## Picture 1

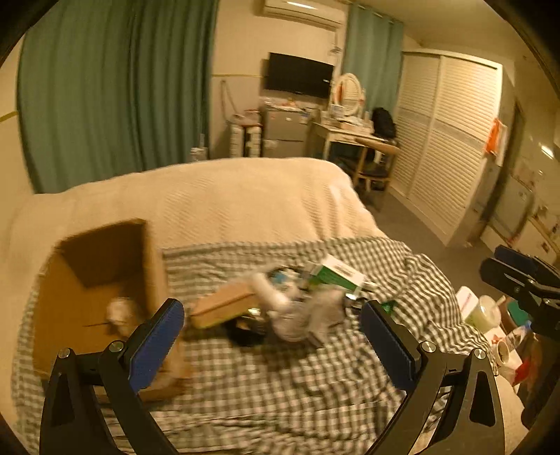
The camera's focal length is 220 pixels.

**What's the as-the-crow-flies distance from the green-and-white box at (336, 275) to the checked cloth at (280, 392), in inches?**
Roughly 8.4 in

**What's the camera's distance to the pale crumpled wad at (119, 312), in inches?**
Roughly 10.7 in

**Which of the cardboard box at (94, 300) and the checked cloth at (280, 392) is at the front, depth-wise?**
The checked cloth

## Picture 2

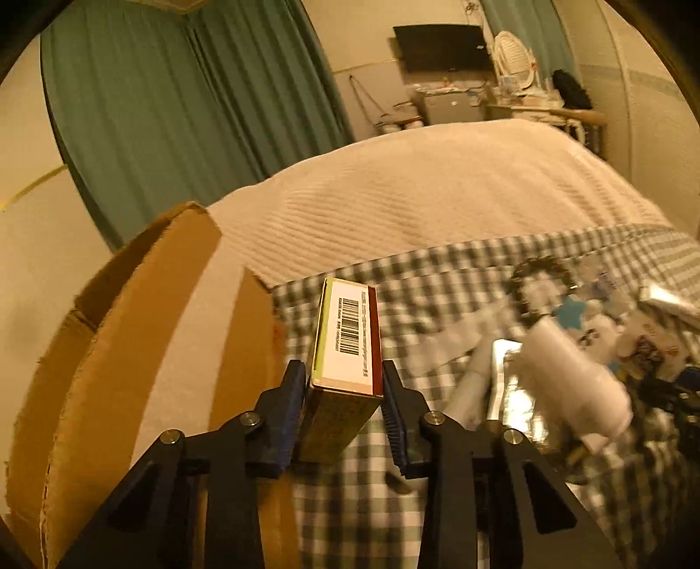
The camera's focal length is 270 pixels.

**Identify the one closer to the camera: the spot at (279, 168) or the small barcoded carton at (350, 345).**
The small barcoded carton at (350, 345)

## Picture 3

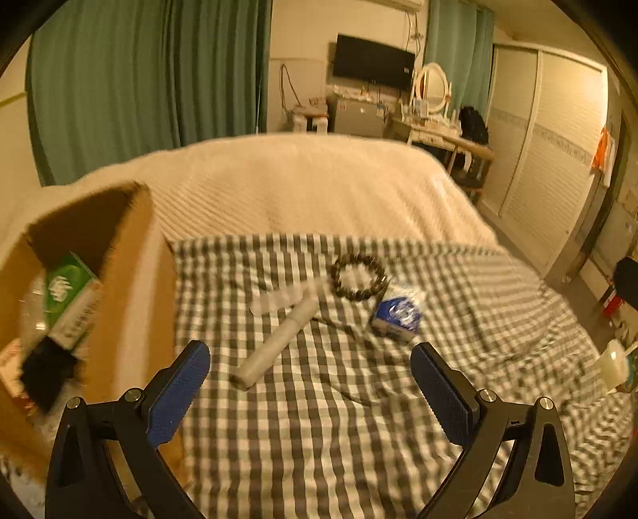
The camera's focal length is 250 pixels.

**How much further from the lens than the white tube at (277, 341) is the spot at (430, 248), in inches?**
Roughly 3.7 in

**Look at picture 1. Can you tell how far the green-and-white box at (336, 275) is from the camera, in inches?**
Roughly 14.0 in

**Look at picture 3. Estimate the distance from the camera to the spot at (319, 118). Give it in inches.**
Roughly 55.1 in

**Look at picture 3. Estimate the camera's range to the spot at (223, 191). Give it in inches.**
Roughly 13.6 in

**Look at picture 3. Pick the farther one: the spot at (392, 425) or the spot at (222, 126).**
The spot at (222, 126)

